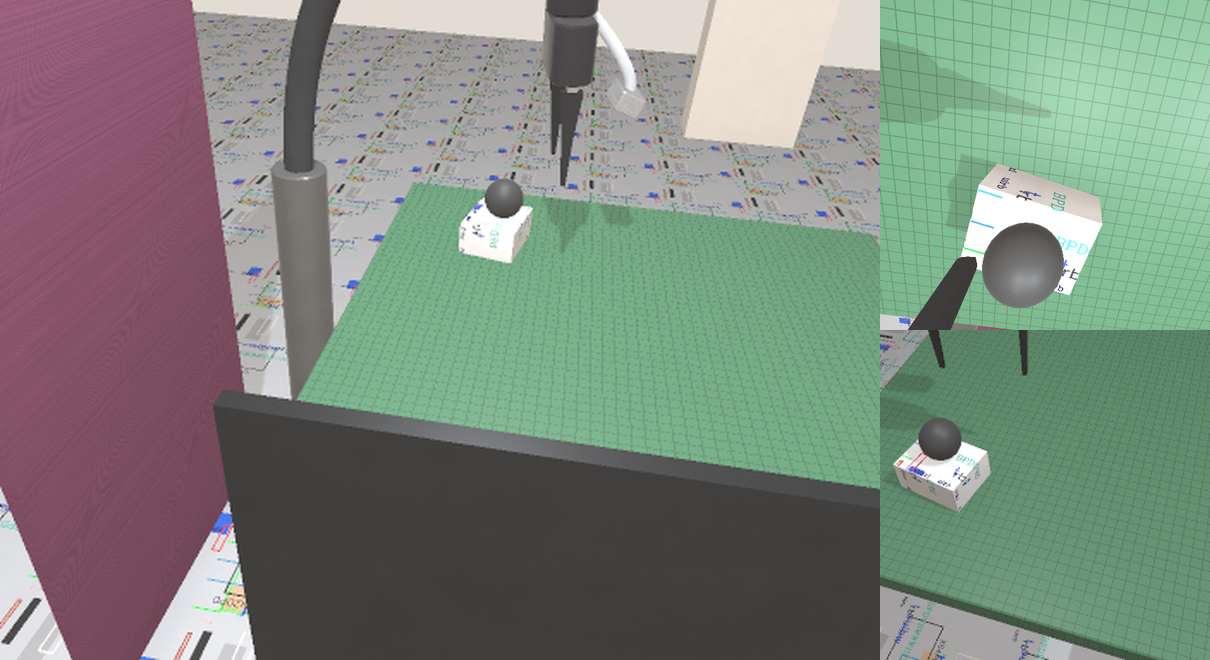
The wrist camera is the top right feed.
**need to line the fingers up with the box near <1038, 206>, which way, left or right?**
left

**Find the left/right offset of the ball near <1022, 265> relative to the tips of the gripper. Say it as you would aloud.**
left: four centimetres

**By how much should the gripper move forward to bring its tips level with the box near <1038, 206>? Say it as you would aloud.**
nine centimetres

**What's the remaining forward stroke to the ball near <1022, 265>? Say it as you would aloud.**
four centimetres

